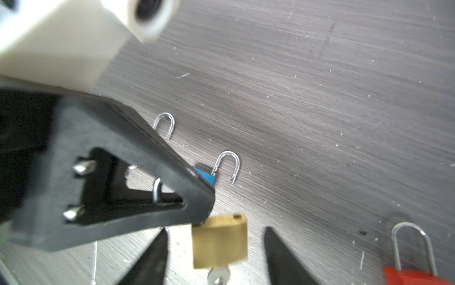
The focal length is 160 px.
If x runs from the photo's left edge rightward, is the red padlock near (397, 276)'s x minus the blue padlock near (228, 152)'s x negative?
No.
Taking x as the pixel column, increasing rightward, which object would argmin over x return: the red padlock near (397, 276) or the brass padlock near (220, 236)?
The brass padlock.
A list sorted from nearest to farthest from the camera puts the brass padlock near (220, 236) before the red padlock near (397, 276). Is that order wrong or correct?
Correct.
